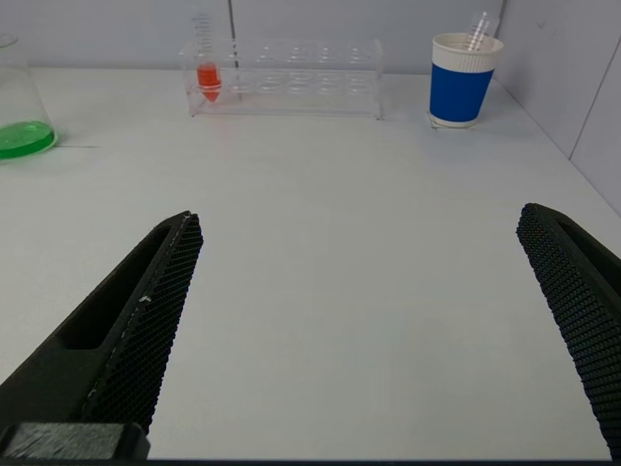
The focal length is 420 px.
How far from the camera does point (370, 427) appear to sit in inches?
8.51

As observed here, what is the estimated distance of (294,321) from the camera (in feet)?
0.896

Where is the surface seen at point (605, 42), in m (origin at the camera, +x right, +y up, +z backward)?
(0.276, 0.178, -0.382)

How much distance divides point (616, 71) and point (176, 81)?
1.795ft

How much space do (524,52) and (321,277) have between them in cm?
45.7

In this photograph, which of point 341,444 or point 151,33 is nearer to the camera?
point 341,444

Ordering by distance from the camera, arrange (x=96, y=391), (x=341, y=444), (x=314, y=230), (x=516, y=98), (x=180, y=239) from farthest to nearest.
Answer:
1. (x=516, y=98)
2. (x=314, y=230)
3. (x=341, y=444)
4. (x=180, y=239)
5. (x=96, y=391)

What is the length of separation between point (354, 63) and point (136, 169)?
0.393 m

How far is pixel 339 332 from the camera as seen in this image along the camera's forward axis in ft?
0.872

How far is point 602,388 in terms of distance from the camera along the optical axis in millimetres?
82

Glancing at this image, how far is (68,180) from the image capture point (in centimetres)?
41.4

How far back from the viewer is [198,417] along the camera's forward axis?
22.2 centimetres

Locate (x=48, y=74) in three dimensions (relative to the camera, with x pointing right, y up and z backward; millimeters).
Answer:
(-401, 242, -660)

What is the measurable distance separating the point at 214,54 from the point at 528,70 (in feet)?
1.456

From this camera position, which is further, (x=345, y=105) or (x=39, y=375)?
(x=345, y=105)

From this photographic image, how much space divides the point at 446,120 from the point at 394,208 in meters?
0.187

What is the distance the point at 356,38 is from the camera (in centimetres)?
64.1

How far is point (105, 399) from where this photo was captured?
7.3 cm

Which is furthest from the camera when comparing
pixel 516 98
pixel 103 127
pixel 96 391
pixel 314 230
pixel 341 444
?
pixel 516 98

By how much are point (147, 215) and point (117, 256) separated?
5.4 cm

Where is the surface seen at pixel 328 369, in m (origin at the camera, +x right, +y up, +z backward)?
(0.011, -0.079, -0.244)

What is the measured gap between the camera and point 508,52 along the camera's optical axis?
0.599 meters

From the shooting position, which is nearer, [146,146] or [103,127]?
[146,146]
